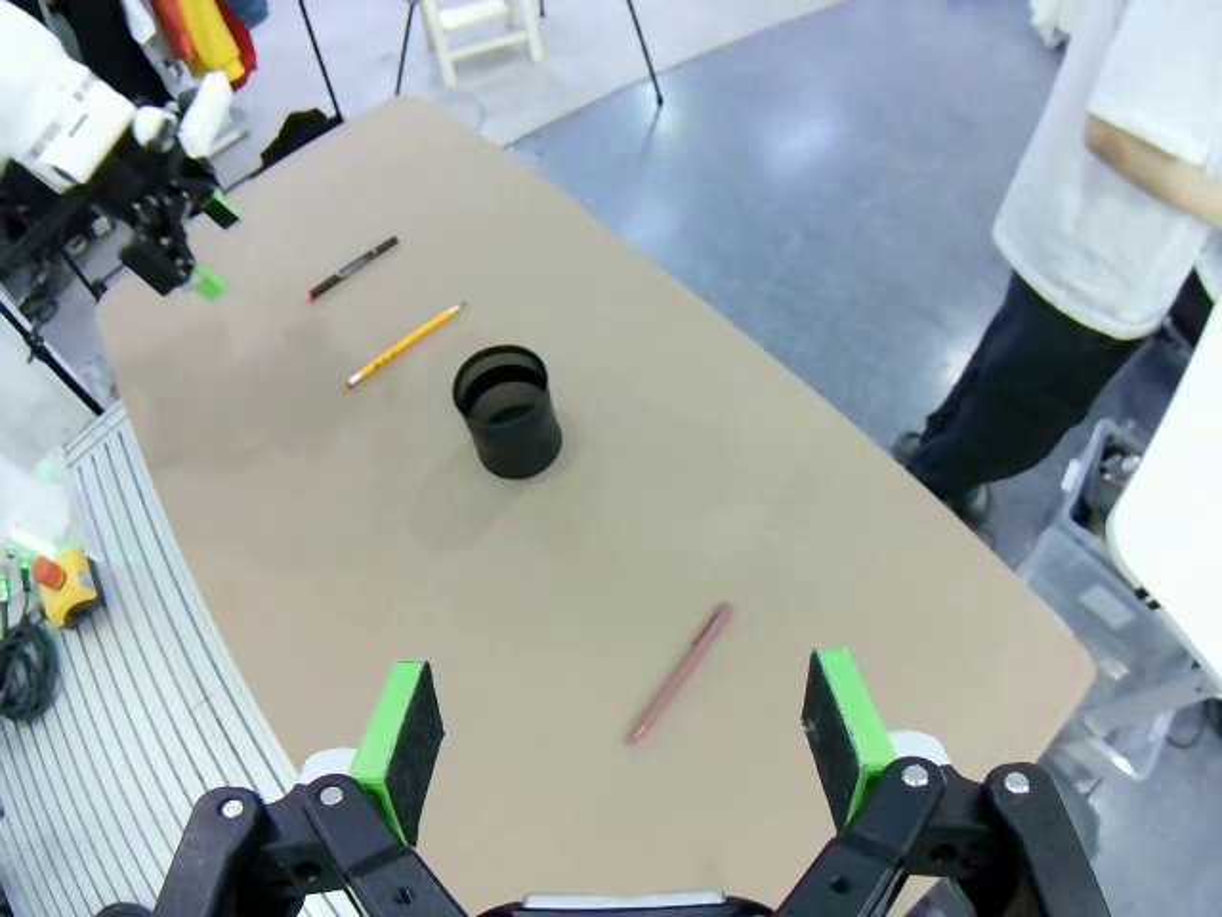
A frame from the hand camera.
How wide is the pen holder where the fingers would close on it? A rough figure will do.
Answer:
Roughly 68 millimeters.
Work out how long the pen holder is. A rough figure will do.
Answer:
Roughly 122 millimeters.
